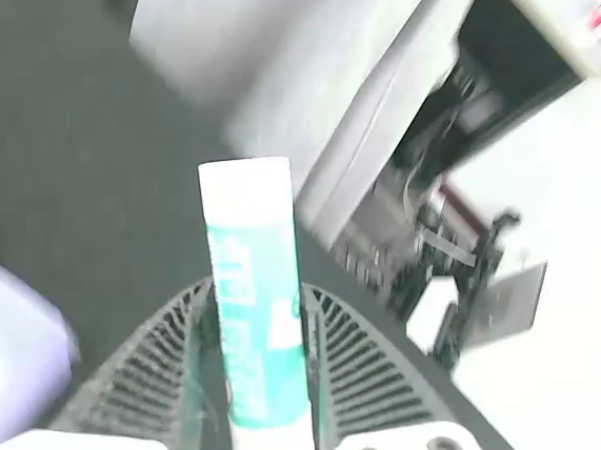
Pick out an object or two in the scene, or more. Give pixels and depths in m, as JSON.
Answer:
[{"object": "glue stick", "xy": [251, 313], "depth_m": 0.115}]

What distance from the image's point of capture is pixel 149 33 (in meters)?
0.48

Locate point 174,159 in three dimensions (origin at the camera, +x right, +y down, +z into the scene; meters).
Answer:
(-0.109, -0.057, 0.411)

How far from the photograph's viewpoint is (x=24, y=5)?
40.2 centimetres

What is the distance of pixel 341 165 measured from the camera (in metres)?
0.53

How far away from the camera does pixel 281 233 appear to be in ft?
0.38

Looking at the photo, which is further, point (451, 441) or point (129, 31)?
point (129, 31)

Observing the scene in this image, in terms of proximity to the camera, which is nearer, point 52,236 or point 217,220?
point 217,220

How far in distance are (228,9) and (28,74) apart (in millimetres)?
179

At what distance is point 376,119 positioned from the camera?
0.48 meters

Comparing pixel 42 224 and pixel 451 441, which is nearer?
pixel 451 441

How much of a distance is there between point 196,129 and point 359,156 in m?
0.17

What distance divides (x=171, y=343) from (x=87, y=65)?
381mm

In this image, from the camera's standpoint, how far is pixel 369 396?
8.9 centimetres

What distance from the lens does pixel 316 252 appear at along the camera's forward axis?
44.1 cm

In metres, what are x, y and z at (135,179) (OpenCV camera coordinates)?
(-0.134, -0.037, 0.385)

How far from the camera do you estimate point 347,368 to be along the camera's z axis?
95mm

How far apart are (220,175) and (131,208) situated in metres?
0.28
